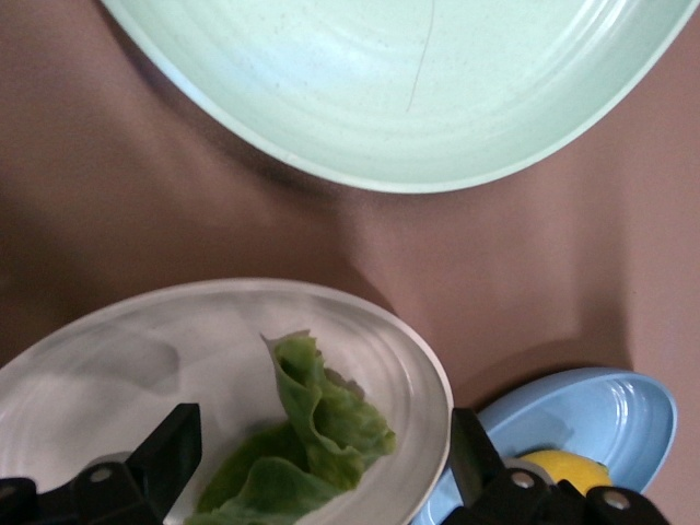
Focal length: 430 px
* **distance from camera to the lettuce seen at column 317, row 427:** 178 mm
* **the spot at column 164, row 186 or the spot at column 248, row 307 farther away:** the spot at column 248, row 307
* **the spot at column 487, row 389 z distance from camera:** 237 mm
